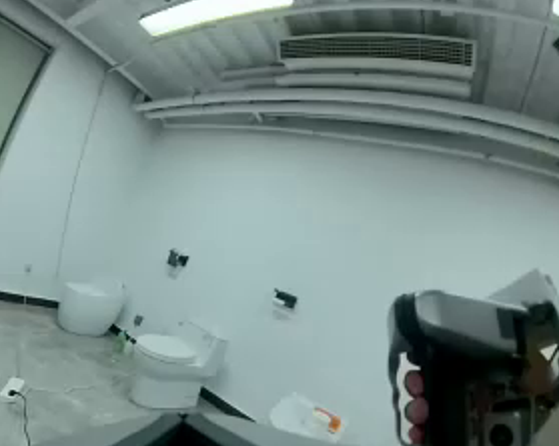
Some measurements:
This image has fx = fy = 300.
- Estimate how far from the lens the point at (165,343) is. In m, please. Roughly is fine.
- 1.9 metres.
- Find the distance between the point at (269,315) and the camera. In m, please. Roughly is fine.
- 2.3 metres.
- Camera distance of the point at (207,373) (m)? Roughly is fine.
- 2.0 metres.
- What's the as-the-crow-flies distance from the point at (269,315) to the point at (207,373) (m)? Roughly is fine.
- 0.7 metres.
- What's farther from the viewpoint: the point at (195,203) or the point at (349,69)?
- The point at (195,203).
- Estimate the distance from the camera to the point at (299,13). In m, please. Roughly is fine.
- 1.8 metres.
- Distance of the point at (269,109) from the lens (m)? Roughly is fine.
- 2.7 metres.
- what's the real distance the point at (195,203) to the point at (349,69)
In m, please. Roughly is fine.
- 1.8 metres.
